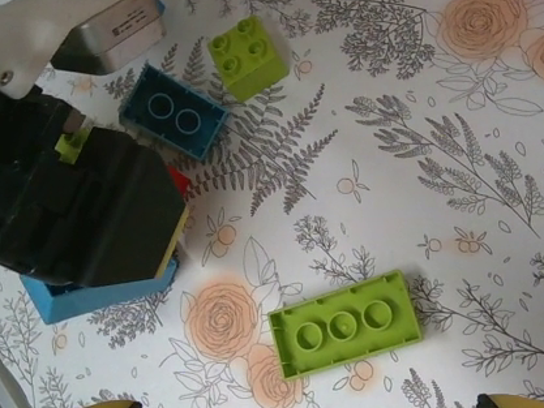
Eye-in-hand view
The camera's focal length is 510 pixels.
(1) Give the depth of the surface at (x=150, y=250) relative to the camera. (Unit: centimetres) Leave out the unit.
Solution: 21.9
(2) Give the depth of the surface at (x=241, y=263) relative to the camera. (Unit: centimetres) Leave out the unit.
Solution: 25.9
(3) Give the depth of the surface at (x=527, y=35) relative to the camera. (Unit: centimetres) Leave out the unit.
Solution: 23.6
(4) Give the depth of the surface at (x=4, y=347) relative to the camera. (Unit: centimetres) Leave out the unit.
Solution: 30.3
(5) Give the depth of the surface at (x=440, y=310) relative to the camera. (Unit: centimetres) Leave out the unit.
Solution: 21.6
